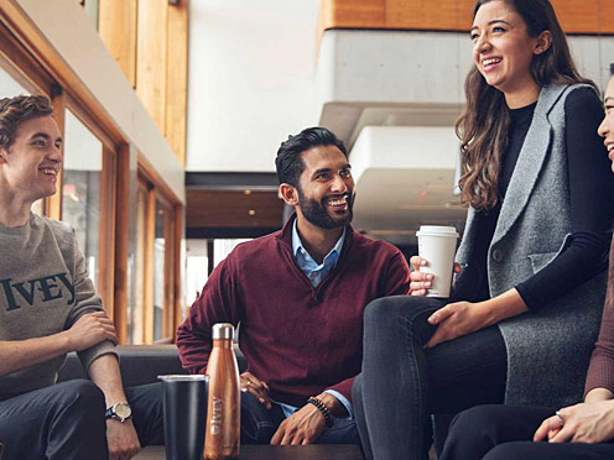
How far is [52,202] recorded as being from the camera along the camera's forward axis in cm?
483

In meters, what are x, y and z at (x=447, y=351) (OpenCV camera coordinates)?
(0.26, 0.22, 1.65)

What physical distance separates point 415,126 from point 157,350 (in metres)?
7.85

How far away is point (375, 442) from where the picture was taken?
152 cm

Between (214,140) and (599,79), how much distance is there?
503cm

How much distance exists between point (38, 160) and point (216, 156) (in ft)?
31.1

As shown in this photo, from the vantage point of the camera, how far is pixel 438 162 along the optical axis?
32.0 ft

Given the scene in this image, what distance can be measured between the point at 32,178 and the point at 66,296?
30 cm

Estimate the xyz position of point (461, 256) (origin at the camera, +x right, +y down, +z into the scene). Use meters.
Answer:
(0.33, 0.06, 1.90)

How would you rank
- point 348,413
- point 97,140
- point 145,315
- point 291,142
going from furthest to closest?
point 145,315 → point 97,140 → point 291,142 → point 348,413

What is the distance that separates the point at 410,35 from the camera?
9.24 metres

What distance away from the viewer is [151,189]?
927 centimetres

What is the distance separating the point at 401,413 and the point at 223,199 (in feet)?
38.5

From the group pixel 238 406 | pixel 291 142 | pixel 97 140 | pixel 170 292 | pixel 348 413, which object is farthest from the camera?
pixel 170 292

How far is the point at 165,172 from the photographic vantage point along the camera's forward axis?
31.2 feet

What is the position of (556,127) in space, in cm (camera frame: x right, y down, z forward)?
(50, -20, 176)

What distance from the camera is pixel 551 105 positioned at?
1805 millimetres

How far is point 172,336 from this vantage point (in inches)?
414

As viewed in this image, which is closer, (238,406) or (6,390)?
(238,406)

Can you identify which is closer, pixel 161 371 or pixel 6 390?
pixel 6 390

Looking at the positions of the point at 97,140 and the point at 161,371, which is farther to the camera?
the point at 97,140

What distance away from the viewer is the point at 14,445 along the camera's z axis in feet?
6.16

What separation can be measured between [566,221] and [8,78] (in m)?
2.92
